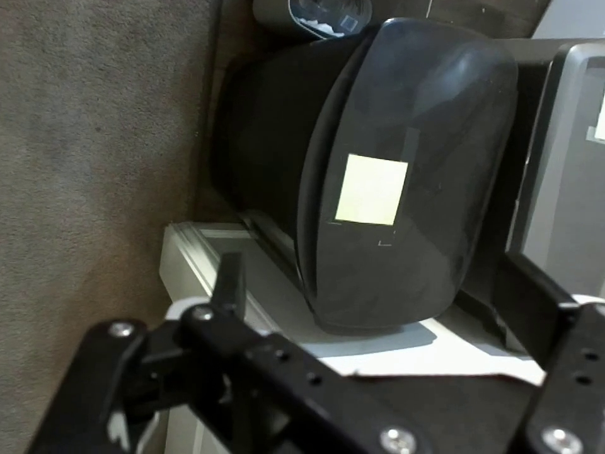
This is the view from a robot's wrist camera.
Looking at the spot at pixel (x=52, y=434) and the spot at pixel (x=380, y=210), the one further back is the spot at pixel (x=380, y=210).
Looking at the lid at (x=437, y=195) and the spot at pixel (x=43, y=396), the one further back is the spot at pixel (x=43, y=396).
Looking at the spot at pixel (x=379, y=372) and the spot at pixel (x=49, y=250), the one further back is the spot at pixel (x=49, y=250).
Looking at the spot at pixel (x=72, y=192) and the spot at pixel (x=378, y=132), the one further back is the spot at pixel (x=72, y=192).
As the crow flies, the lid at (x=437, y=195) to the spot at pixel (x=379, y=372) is 239 millimeters.
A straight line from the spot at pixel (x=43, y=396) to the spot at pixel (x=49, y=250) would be 348 millimeters long.
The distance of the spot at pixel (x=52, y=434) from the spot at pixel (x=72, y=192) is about 950 millimeters.
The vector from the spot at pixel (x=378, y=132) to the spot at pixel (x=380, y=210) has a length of 91 millimeters.
